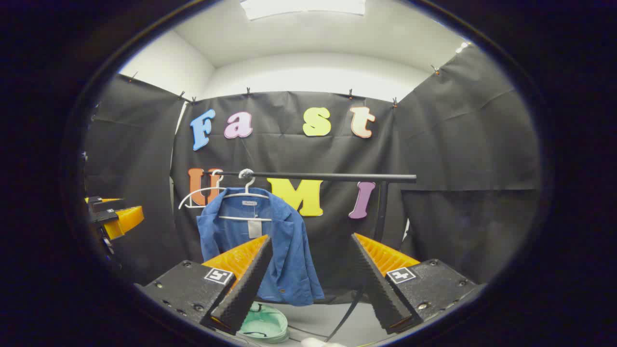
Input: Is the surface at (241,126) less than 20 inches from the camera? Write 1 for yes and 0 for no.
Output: 0
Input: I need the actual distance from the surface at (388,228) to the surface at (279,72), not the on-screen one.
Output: 69.7 inches
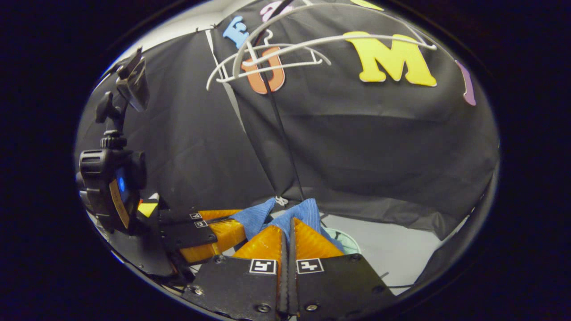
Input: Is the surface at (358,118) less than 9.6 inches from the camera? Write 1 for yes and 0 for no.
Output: 0
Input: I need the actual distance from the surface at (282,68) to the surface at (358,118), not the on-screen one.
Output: 17.6 inches
